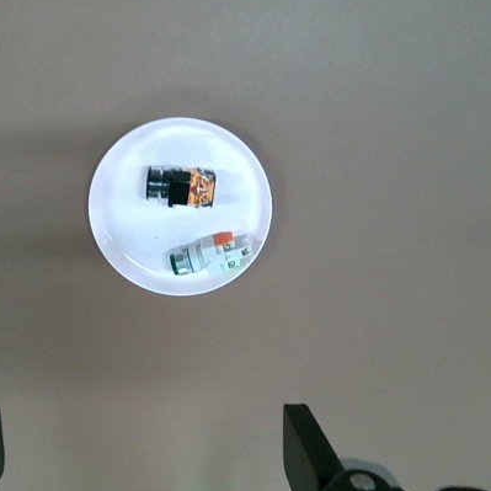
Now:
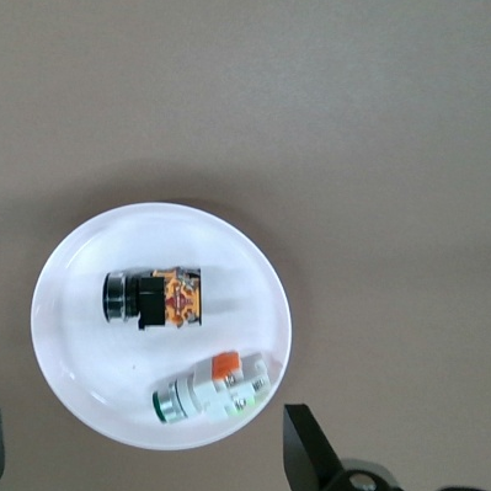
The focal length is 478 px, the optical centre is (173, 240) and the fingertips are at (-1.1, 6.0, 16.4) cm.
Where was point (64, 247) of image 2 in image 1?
[118, 145]
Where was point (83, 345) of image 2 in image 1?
[121, 218]
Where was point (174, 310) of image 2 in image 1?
[194, 195]
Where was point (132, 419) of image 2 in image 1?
[151, 273]
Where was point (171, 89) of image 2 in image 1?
[210, 38]
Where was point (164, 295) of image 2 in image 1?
[189, 184]
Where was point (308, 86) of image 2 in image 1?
[306, 50]
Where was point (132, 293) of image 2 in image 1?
[167, 181]
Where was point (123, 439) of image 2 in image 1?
[144, 286]
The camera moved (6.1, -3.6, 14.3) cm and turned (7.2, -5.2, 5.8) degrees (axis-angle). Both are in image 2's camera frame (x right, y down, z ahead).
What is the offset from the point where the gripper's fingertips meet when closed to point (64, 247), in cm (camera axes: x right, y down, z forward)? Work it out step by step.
Same point in image 1: (118, 145)
Lens distortion: small
With the camera's turn undone = (118, 145) rotated by (-7.2, 5.2, -5.8) degrees = (156, 210)
Disparity in x = 156 - 64 = 92 px
Pixels from centre = 156 - 173 = -17 px
Depth = (focal length * move right - pixels from centre * move ahead) / disparity = (478 * 6.1 - (-17) * 14.3) / 92 = (2915.8 - (-243.1)) / 92 = 3158.9 / 92 = 34.3 cm
Right of the camera = (x - centre x) * depth / focal length = (64 - 173) * 34.3 / 478 = -7.8 cm
Down from the camera = (y - centre y) * depth / focal length = (247 - 240) * 34.3 / 478 = 0.5 cm
Offset = (right, down, depth) - fingertips = (-7.8, 0.5, 34.3) - (-1.1, 6.0, 16.4) = (-6.7, -5.5, 17.9) cm
Between the fingers? no
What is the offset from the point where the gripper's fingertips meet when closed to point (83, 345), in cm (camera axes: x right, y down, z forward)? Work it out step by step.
Same point in image 1: (121, 218)
Lens distortion: small
With the camera's turn undone = (121, 218) rotated by (-7.2, 5.2, -5.8) degrees = (166, 281)
Disparity in x = 166 - 83 = 83 px
Pixels from centre = 166 - 173 = -7 px
Depth = (focal length * move right - pixels from centre * move ahead) / disparity = (478 * 6.1 - (-7) * 14.3) / 83 = (2915.8 - (-100.1)) / 83 = 3015.9 / 83 = 36.3 cm
Right of the camera = (x - centre x) * depth / focal length = (83 - 173) * 36.3 / 478 = -6.8 cm
Down from the camera = (y - centre y) * depth / focal length = (345 - 240) * 36.3 / 478 = 8.0 cm
Offset = (right, down, depth) - fingertips = (-6.8, 8.0, 36.3) - (-1.1, 6.0, 16.4) = (-5.7, 2.0, 19.9) cm
Between the fingers? no
